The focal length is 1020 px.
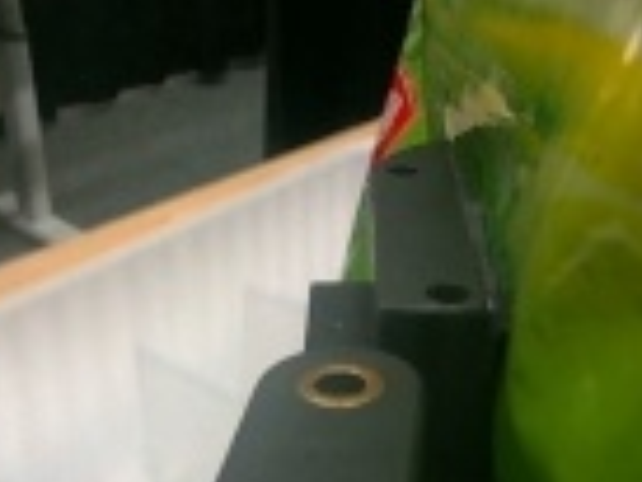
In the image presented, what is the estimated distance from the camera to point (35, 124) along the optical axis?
1947 millimetres

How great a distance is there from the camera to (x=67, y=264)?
0.56m

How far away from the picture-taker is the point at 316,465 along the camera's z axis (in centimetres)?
6.8

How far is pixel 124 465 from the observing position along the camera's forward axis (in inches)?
13.47

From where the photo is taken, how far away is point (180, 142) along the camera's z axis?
8.166ft

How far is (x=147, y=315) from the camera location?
0.34 meters

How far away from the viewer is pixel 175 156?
240.5cm

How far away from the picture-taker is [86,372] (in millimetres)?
323
